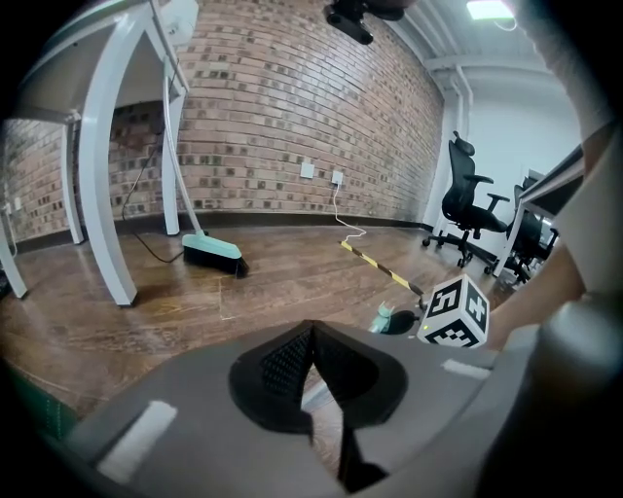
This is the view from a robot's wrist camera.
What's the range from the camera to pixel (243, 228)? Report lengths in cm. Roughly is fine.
Approx. 84 centimetres
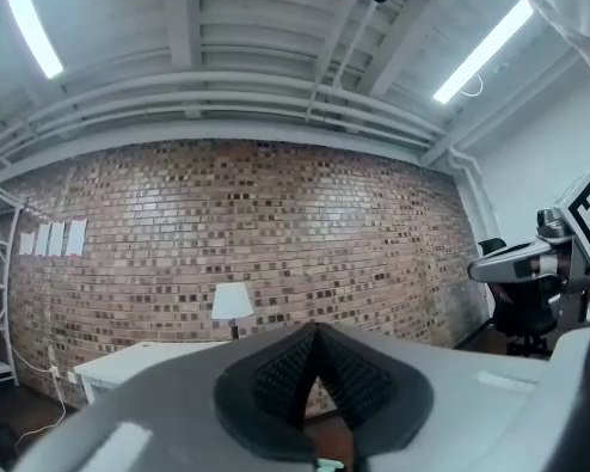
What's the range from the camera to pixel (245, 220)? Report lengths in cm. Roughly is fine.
Approx. 133 centimetres
